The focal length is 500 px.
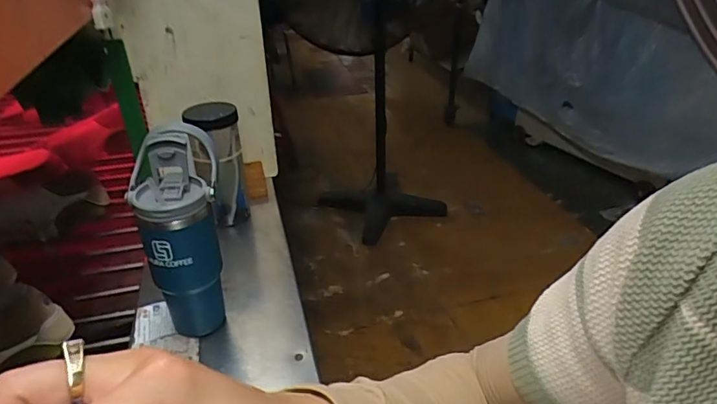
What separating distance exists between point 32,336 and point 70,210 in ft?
1.318

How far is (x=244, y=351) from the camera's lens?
65.6cm

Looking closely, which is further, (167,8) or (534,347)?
(167,8)

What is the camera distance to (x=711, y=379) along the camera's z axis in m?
0.201

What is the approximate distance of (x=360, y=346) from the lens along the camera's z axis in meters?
1.673

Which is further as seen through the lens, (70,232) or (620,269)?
(70,232)

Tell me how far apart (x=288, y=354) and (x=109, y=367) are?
18.63 inches

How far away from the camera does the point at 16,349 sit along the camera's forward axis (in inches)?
25.09

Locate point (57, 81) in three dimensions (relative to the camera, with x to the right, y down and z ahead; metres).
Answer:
(-0.522, -0.209, 0.864)

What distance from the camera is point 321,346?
167.4 cm

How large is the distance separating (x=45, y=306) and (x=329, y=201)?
6.290ft

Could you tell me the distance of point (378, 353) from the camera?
64.47 inches

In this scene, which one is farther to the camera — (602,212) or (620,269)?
(602,212)

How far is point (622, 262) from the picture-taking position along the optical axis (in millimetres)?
246

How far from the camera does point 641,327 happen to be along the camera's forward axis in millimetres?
225

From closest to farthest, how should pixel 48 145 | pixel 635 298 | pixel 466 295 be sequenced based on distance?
pixel 635 298, pixel 48 145, pixel 466 295

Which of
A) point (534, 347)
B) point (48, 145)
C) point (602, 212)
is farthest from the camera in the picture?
point (602, 212)

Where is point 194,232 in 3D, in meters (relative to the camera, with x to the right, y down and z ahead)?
(-0.199, 0.037, 0.602)

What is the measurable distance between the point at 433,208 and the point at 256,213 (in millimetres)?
1554

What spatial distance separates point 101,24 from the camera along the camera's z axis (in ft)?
2.533

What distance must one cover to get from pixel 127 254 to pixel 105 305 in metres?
0.167

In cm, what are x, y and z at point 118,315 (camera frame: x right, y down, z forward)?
(-38.3, 18.1, 79.3)

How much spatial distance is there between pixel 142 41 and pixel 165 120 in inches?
5.91
